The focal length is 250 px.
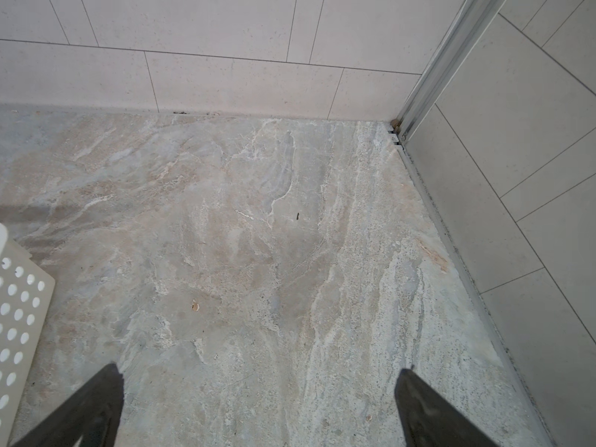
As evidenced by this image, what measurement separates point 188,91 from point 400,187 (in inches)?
14.34

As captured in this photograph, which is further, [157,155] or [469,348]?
[157,155]

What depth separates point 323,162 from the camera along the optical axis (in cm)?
40.2

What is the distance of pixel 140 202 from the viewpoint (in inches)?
11.93

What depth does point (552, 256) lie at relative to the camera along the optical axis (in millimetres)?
316

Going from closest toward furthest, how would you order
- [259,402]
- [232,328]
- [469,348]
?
[259,402] → [232,328] → [469,348]

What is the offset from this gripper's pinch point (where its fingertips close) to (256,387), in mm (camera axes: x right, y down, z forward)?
(-34, 90, 135)

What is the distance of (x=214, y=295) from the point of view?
0.263 meters

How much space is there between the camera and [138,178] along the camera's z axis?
0.321m

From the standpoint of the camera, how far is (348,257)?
0.322 m

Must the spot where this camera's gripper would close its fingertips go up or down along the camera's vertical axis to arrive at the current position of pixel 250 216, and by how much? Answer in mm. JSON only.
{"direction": "up", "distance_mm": 61}

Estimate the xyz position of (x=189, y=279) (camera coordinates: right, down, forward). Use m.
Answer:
(-0.122, 0.058, 0.266)

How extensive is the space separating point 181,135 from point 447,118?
426mm

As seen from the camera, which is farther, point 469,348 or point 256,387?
point 469,348

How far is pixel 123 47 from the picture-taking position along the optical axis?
0.331m

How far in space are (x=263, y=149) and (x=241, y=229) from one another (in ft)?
0.469

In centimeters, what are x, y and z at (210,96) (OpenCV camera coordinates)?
(-14.6, -19.5, 40.7)

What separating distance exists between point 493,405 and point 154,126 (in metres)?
0.535

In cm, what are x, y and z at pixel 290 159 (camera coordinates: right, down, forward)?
(-1.4, -9.2, 39.3)

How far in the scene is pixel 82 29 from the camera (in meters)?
0.304

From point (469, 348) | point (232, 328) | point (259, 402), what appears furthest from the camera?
point (469, 348)

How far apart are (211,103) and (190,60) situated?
66mm

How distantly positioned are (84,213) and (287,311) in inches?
10.53

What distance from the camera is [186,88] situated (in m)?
0.390

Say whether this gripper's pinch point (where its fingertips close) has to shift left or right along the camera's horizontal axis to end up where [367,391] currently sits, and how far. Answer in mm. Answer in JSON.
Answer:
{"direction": "right", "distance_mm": 71}

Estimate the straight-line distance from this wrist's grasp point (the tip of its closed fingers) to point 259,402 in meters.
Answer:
0.167
